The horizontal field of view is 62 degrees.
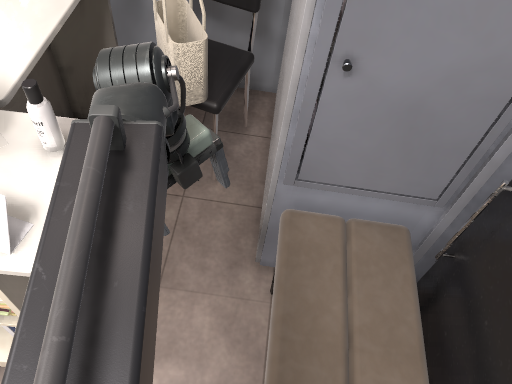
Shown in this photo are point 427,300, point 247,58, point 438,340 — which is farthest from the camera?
point 247,58

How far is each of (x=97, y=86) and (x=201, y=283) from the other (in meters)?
1.305

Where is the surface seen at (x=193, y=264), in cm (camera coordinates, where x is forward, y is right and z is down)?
(169.4, -24.8, 28.7)

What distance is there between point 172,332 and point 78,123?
1308mm

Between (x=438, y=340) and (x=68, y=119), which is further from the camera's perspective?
(x=438, y=340)

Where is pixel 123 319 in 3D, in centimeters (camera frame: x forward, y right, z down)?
(26.2, -8.1, 7.8)

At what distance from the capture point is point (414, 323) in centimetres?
109.2

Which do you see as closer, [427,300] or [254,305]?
[427,300]

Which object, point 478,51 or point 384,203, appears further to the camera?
point 384,203

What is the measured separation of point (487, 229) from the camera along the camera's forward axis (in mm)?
1017

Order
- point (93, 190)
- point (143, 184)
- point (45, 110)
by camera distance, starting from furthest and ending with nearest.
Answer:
point (45, 110) > point (143, 184) > point (93, 190)

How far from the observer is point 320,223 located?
1249 millimetres

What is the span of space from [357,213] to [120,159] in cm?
112.1

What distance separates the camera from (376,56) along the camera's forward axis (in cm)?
89.8

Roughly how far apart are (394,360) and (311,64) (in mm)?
724

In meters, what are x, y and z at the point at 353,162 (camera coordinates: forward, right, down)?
(1.163, 0.265, -0.080)

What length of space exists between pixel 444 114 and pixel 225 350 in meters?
1.052

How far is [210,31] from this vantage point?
2102mm

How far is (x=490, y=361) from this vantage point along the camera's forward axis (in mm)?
930

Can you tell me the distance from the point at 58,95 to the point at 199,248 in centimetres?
95.6

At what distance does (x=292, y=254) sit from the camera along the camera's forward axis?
1.179 meters

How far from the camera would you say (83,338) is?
0.830 ft

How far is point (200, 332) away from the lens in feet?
5.042
